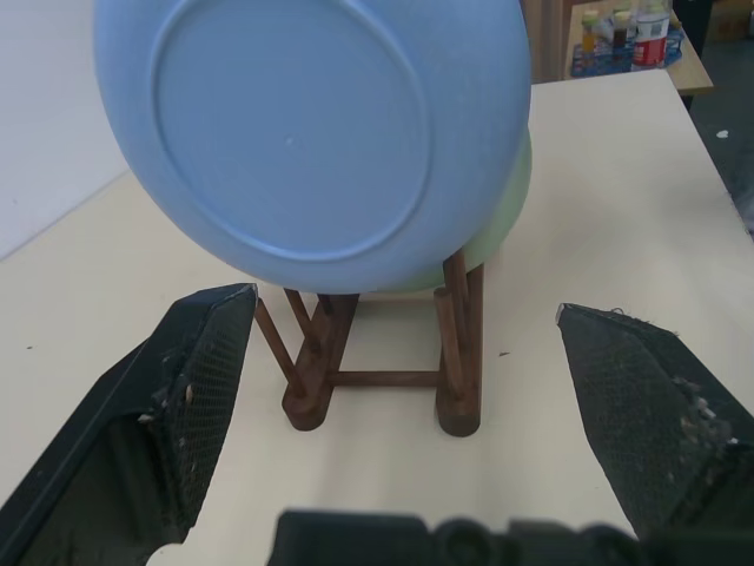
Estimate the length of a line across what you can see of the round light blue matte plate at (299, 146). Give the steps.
Physical size ≈ 13.9 cm
Edges: (121, 146), (517, 146)
Size in the image = 517 - 121 = 396 px
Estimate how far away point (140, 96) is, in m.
0.15
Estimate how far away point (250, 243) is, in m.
0.18
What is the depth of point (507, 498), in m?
0.22
